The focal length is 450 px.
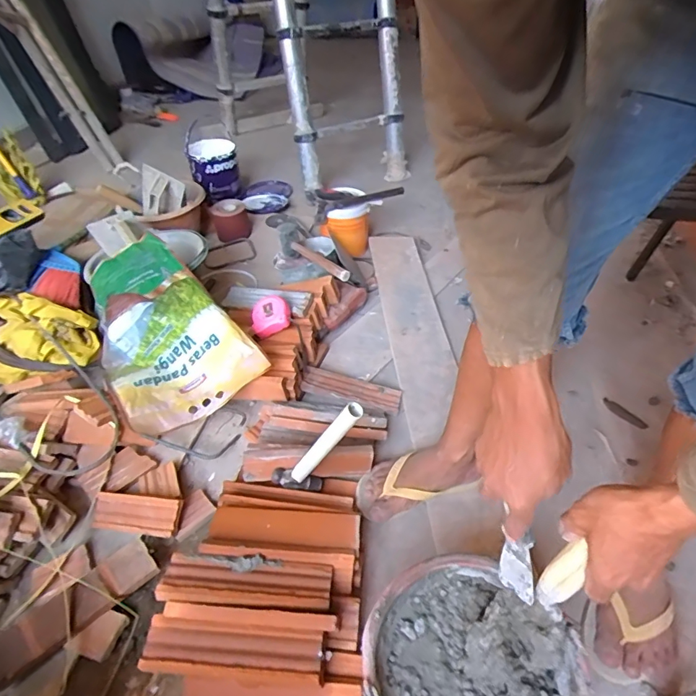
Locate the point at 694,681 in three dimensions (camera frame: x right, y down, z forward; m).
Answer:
(0.471, 0.453, 0.617)

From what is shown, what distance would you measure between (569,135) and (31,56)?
2.052m

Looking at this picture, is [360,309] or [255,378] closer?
[255,378]

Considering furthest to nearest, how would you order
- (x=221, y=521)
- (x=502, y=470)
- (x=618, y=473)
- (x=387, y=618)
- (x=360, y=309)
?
(x=360, y=309) → (x=618, y=473) → (x=221, y=521) → (x=387, y=618) → (x=502, y=470)

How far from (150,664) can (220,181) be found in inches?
56.65

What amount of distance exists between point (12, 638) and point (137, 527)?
0.663 feet

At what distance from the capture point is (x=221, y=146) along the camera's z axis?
1560 mm

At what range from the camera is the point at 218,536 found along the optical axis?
68.6 centimetres

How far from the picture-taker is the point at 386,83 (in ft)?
5.347

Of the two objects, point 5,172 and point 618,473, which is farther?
point 5,172

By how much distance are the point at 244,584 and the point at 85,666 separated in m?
0.257

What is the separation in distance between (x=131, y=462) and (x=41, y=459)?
0.141m

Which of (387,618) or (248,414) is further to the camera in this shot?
(248,414)

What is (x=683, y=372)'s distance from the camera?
591 millimetres

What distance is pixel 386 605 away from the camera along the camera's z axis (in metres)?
0.561

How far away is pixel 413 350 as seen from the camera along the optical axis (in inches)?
42.63

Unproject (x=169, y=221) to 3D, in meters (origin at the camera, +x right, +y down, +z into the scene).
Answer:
(-0.493, -0.348, 1.253)

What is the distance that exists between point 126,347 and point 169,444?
23.5 centimetres

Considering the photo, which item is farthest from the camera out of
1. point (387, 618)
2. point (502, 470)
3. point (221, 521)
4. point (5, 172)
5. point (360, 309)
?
point (5, 172)

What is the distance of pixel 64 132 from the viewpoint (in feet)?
6.788

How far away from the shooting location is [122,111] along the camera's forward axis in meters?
2.205

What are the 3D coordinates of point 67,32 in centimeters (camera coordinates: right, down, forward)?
(-116.8, -131.2, 188.8)

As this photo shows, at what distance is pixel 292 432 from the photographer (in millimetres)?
885
